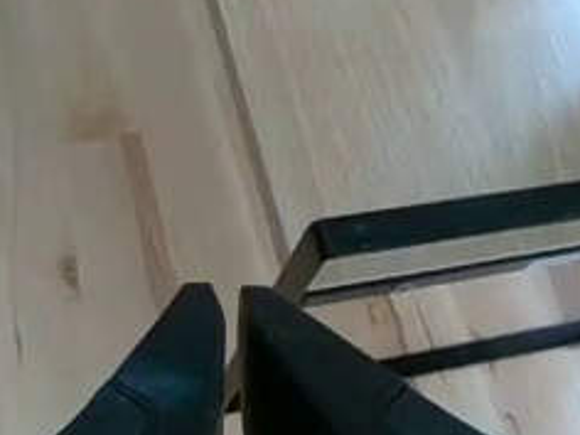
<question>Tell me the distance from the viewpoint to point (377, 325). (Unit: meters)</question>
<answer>I'd say 0.389 meters.</answer>
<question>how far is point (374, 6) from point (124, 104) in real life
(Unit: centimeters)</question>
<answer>I'd say 17.2 centimeters.</answer>
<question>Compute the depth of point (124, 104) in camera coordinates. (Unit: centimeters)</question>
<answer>It's roughly 40.7 centimeters from the lens.</answer>
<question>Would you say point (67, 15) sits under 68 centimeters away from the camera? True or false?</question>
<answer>true</answer>
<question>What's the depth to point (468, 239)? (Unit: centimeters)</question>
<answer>21.2 centimeters, roughly.</answer>
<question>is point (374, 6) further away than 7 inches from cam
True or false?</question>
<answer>true</answer>
